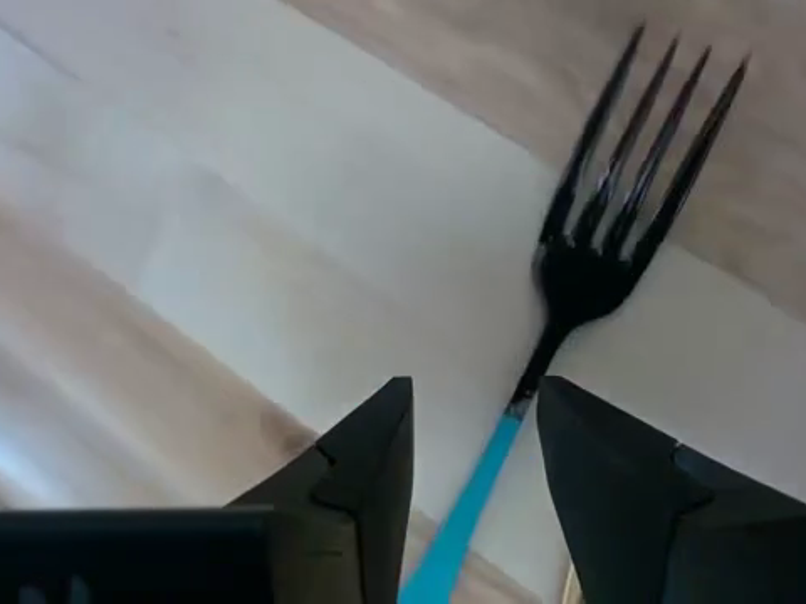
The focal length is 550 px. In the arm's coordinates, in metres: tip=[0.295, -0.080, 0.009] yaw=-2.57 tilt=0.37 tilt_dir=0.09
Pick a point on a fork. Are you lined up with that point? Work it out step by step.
Fork: at (591, 262)
Spot straight below the gripper: (496, 375)
Gap right in the image ≈ 0.020 m
Gap up in the image ≈ 0.027 m
Image right, in the arm's axes = (cos(yaw), sin(yaw)) = (cos(-2.57), sin(-2.57)) = (-0.841, -0.541)
Image up, in the arm's axes = (-sin(yaw), cos(yaw)) = (0.541, -0.841)
Move = gap right * image right + gap up * image up = 0.020 * (-0.841, -0.541) + 0.027 * (0.541, -0.841) = (-0.002, -0.034) m
New position = tip + move = (0.295, -0.080) + (-0.002, -0.034) = (0.293, -0.114) m
Distance to move = sqrt((-0.002)^2 + (-0.034)^2) = 0.034 m
Lined up (within 0.02 m)? 0.034 >= 0.02, so no
